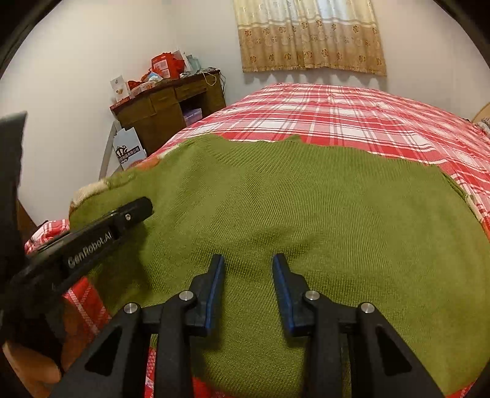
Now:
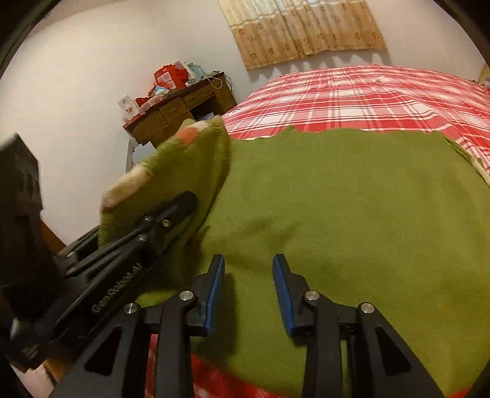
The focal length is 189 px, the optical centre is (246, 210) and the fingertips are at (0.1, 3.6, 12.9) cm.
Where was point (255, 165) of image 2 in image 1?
[258, 167]
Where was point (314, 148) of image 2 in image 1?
[321, 162]
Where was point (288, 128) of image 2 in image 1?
[293, 137]
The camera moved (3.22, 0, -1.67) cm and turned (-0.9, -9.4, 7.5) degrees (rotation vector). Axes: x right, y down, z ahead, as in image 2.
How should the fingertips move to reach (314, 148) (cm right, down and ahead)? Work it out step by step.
Match in image 1: (321, 162)
Lens distortion: small
Corrected for the turn = (321, 162) rotated by (0.9, 9.4, -7.5) degrees = (352, 142)
Shift in x = 352 − 314 = 38 px
Pixels from centre = 352 − 246 = 106 px
Depth = (focal length × move right − pixels from centre × move ahead) ÷ shift = (189 × 3.22 − 106 × (-1.67)) ÷ 38 = (608.58 − (-177.02)) ÷ 38 = 785.6 ÷ 38 = 20.7 cm
Right of the camera ≈ 8.1 cm
Down from the camera ≈ -7.4 cm
From the fingertips = (right, down, depth) − fingertips = (8.1, -7.4, 20.7) − (0.1, 3.6, 12.9) = (8.0, -11.0, 7.8) cm
Would closing now pinch that exact spot? no
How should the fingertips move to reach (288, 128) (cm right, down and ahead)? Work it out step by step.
Match in image 1: (293, 137)
Lens distortion: small
Corrected for the turn = (293, 137) rotated by (0.9, 9.4, -7.5) degrees = (317, 122)
Shift in x = 317 − 288 = 29 px
Pixels from centre = 317 − 246 = 71 px
Depth = (focal length × move right − pixels from centre × move ahead) ÷ shift = (189 × 3.22 − 71 × (-1.67)) ÷ 29 = (608.58 − (-118.57)) ÷ 29 = 727.15 ÷ 29 = 25.1 cm
Right of the camera ≈ 6.0 cm
Down from the camera ≈ -11.8 cm
From the fingertips = (right, down, depth) − fingertips = (6.0, -11.8, 25.1) − (0.1, 3.6, 12.9) = (5.9, -15.4, 12.2) cm
Would closing now pinch that exact spot? no
